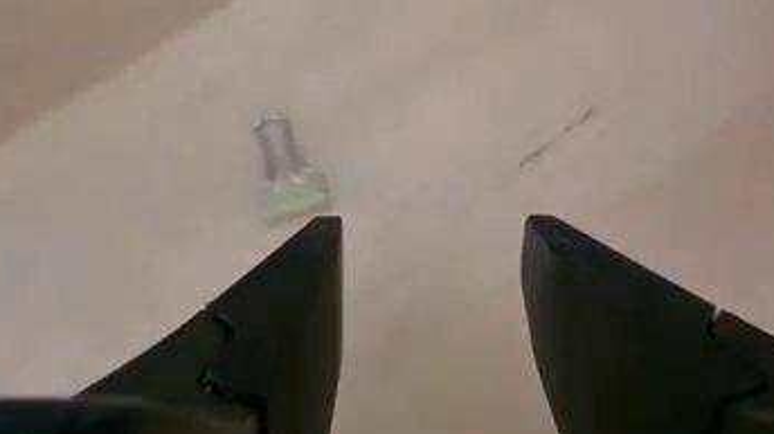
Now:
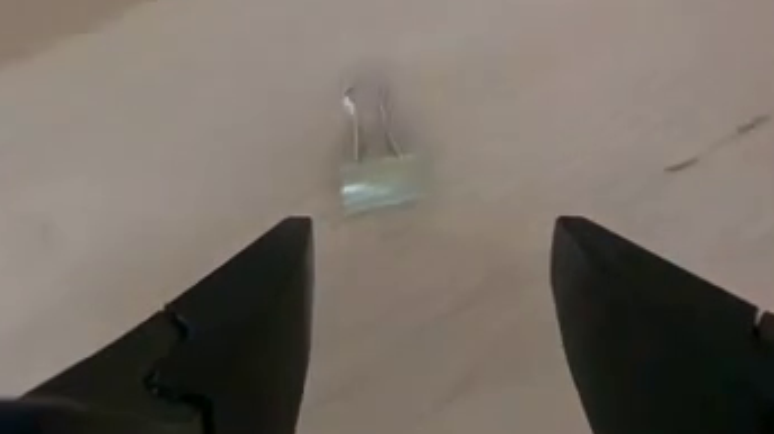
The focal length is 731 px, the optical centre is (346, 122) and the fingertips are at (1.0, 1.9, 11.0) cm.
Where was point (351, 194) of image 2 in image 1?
[269, 205]
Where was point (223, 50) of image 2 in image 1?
[158, 109]
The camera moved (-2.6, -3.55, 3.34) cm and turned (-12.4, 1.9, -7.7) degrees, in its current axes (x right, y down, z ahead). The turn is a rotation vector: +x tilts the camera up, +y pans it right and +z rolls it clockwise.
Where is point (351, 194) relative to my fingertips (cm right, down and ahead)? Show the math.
Match in image 1: (269, 205)
Lens distortion: small
Corrected for the turn = (269, 205) rotated by (12.4, -1.9, 7.7) degrees = (245, 34)
Disparity in y = 34 - 194 = -160 px
Pixels from centre = 34 - 122 = -88 px
Depth = (focal length · move down - pixels from centre · move ahead) / disparity = (731 · (-3.55) - (-88) · 3.34) / (-160) = (-2595.05 - (-293.92)) / (-160) = -2301.13 / (-160) = 14.4 cm
Right of the camera = (x - centre x) · depth / focal length = (351 - 346) · 14.4 / 731 = 0.1 cm
Down from the camera = (y - centre y) · depth / focal length = (194 - 122) · 14.4 / 731 = 1.4 cm
From the fingertips = (right, down, depth) - fingertips = (0.1, 1.4, 14.4) - (1.0, 1.9, 11.0) = (-0.9, -0.5, 3.4) cm
Between the fingers? no
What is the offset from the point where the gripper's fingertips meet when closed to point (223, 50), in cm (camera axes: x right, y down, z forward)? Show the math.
Match in image 1: (158, 109)
Lens distortion: small
Corrected for the turn = (158, 109) rotated by (12.4, -1.9, 7.7) degrees = (140, -81)
Disparity in y = -81 - 50 = -131 px
Pixels from centre = -81 - 122 = -203 px
Depth = (focal length · move down - pixels from centre · move ahead) / disparity = (731 · (-3.55) - (-203) · 3.34) / (-131) = (-2595.05 - (-678.02)) / (-131) = -1917.03 / (-131) = 14.6 cm
Right of the camera = (x - centre x) · depth / focal length = (223 - 346) · 14.6 / 731 = -2.5 cm
Down from the camera = (y - centre y) · depth / focal length = (50 - 122) · 14.6 / 731 = -1.4 cm
From the fingertips = (right, down, depth) - fingertips = (-2.5, -1.4, 14.6) - (1.0, 1.9, 11.0) = (-3.5, -3.3, 3.6) cm
Between the fingers? no
